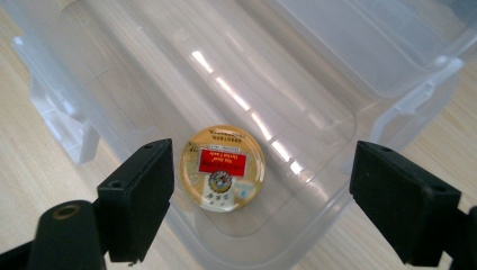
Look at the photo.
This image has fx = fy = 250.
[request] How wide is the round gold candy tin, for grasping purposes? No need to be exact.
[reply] 7 cm.
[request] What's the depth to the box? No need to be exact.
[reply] 26 cm.
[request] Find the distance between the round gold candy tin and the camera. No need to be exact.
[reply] 20 cm.
